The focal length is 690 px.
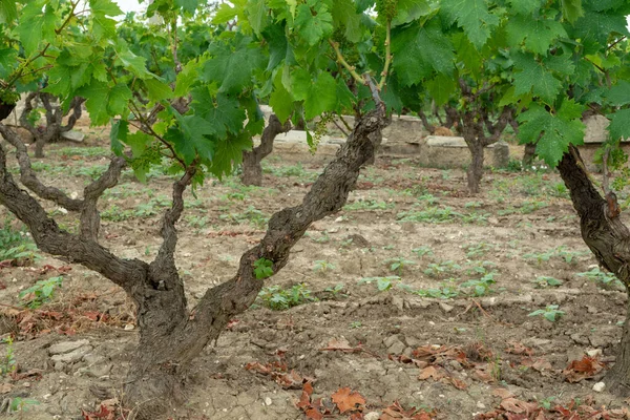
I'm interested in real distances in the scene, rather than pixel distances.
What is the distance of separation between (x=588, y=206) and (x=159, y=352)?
81.0 inches

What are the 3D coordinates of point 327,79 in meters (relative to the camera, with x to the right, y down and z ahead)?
(0.04, -0.45, 2.41)

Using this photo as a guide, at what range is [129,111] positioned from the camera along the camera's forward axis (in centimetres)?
277

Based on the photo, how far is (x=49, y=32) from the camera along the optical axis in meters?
2.31

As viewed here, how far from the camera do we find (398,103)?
254 centimetres

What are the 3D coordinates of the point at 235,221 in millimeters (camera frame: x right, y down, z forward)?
(-889, 124, 7789)

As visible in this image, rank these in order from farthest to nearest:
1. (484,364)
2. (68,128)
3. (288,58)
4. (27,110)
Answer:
(68,128)
(27,110)
(484,364)
(288,58)

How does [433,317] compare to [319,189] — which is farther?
[433,317]

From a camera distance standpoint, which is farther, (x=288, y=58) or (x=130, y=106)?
(x=130, y=106)

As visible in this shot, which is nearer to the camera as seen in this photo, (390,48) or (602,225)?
(390,48)

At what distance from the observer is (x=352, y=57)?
8.39 ft

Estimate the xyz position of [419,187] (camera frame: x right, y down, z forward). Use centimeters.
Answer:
(158, -34, 1051)

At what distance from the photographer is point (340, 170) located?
2.77 m

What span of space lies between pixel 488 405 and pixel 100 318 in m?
2.41

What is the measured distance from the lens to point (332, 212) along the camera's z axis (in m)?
2.89

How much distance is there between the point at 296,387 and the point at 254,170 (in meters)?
6.90

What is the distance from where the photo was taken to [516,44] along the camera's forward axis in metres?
2.20

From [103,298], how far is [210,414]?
1930 millimetres

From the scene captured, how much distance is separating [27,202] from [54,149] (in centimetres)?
1215

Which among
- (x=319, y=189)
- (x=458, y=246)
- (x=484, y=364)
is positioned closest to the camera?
(x=319, y=189)

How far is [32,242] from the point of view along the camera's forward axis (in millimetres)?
6375

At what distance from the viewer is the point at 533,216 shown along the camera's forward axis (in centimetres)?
819

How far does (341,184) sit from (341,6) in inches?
29.7
